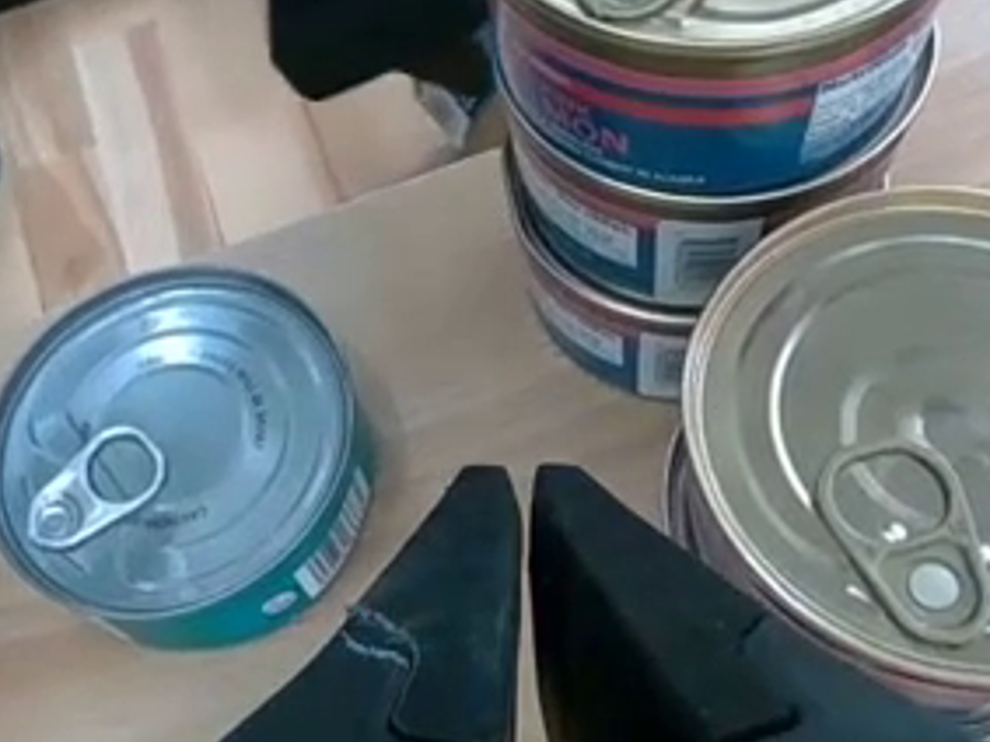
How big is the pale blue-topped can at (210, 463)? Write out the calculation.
True size: about 9.0 cm
Endpoints: (15, 366), (359, 538)
Apparent size = sqrt((359 - 15)^2 + (538 - 366)^2) = 385 px
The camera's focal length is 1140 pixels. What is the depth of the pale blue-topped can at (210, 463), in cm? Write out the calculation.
Distance from the camera = focal length * true size / apparent size = 1140 * 9.0 / 385 = 26.6 cm
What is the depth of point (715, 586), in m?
0.079
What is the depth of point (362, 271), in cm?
30.6
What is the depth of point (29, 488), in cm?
25.3
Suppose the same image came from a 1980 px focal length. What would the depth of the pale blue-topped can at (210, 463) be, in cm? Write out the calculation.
Distance from the camera = focal length * true size / apparent size = 1980 * 9.0 / 385 = 46.3 cm
